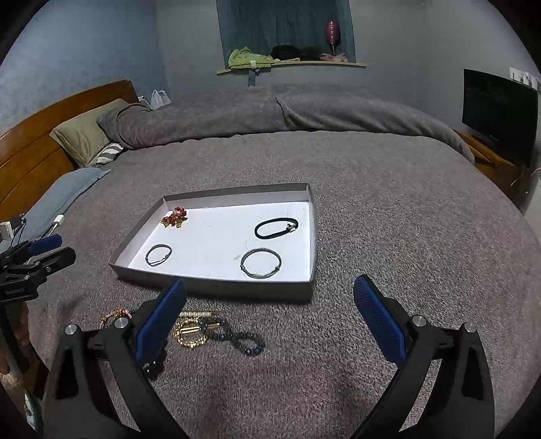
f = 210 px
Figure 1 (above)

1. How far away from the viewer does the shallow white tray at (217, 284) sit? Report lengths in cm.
20.4 centimetres.
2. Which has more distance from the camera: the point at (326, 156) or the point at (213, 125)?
The point at (213, 125).
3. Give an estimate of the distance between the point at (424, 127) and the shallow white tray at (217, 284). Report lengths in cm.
85.4 centimetres.
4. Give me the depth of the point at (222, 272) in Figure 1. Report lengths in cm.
25.2 centimetres.
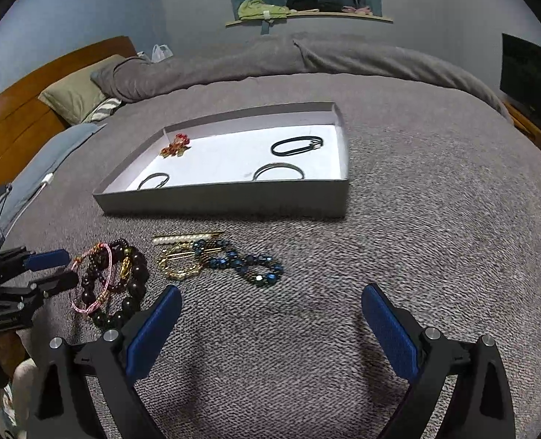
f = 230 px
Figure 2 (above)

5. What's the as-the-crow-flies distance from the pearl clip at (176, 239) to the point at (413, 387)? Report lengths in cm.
18.7 centimetres.
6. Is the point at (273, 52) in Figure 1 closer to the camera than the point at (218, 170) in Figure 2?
No.
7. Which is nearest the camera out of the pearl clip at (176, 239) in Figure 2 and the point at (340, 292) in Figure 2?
The point at (340, 292) in Figure 2.
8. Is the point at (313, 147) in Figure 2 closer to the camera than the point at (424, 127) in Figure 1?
Yes.
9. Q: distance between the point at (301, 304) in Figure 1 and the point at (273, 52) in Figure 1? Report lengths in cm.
253.8 centimetres.
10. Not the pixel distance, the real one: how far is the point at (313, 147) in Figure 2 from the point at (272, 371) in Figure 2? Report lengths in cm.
22.6 centimetres.
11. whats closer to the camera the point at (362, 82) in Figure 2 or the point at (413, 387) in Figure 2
The point at (413, 387) in Figure 2.
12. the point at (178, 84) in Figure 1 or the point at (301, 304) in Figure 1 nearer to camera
The point at (301, 304) in Figure 1.
